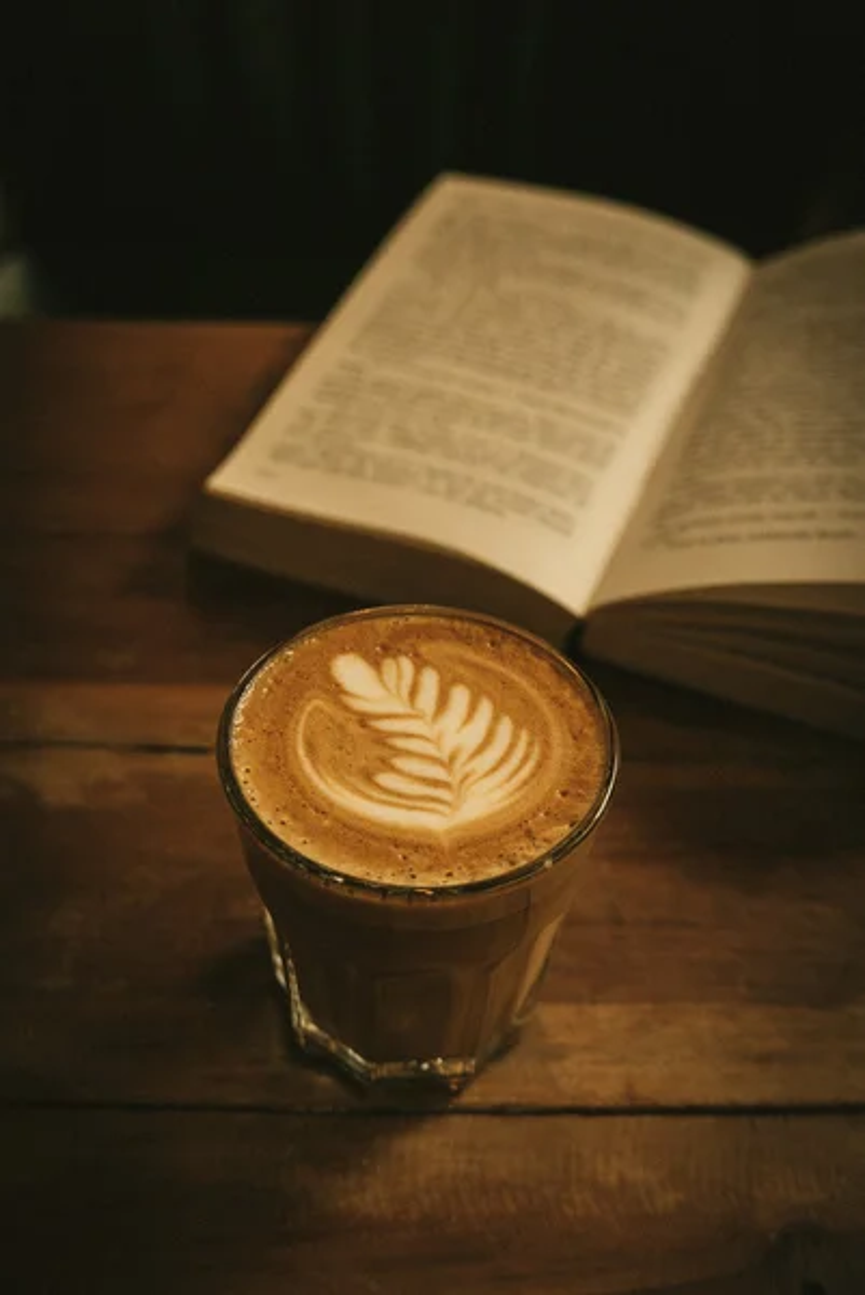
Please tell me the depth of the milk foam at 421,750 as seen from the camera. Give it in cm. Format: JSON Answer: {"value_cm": 38.8}
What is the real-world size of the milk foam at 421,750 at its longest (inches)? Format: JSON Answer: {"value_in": 3.3}
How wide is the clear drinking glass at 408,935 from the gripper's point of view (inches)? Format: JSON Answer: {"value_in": 3.4}
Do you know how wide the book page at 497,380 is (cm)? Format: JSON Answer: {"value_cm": 12.9}
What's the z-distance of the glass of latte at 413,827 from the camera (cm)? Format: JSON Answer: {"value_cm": 37.1}
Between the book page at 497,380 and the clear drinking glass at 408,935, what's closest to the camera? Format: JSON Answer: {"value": "clear drinking glass"}
